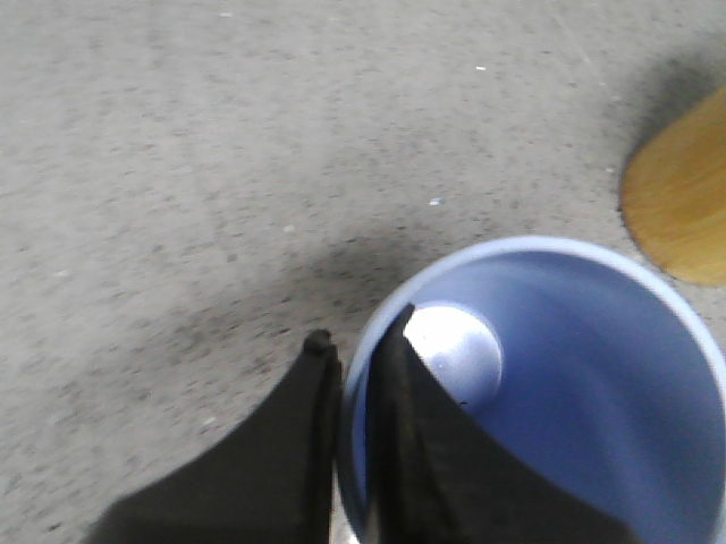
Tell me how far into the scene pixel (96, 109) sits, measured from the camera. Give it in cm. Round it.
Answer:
27 cm
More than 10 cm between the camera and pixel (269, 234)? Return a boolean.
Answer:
True
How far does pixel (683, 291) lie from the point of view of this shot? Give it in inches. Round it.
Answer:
10 in
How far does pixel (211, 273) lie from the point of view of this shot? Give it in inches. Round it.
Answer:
10 in
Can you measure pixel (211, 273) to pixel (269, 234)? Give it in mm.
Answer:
32 mm
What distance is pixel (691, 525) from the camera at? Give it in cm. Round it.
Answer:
12 cm
